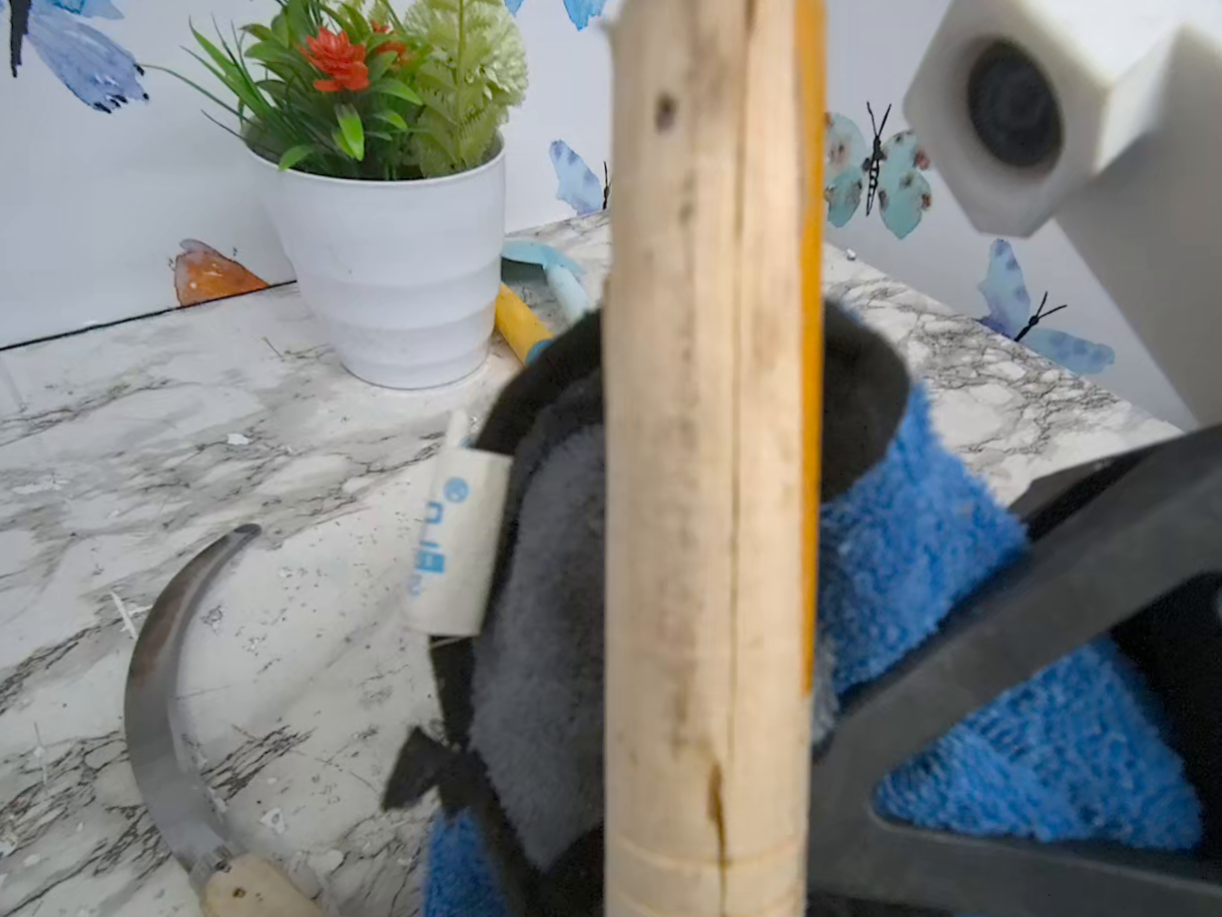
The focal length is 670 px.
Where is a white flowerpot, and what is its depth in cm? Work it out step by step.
Pixel: (391, 252)
Edge pixels: (382, 181), (395, 386)
Size in the image = sqrt((395 - 382)**2 + (386 - 181)**2) = 205 px
True size ~ 11.0 cm
Distance = focal length * true size / size in the image = 670 * 11.0 / 205 = 36.0 cm
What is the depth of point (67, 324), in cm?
43.0
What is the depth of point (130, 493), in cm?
32.2
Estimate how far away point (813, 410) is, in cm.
5.9
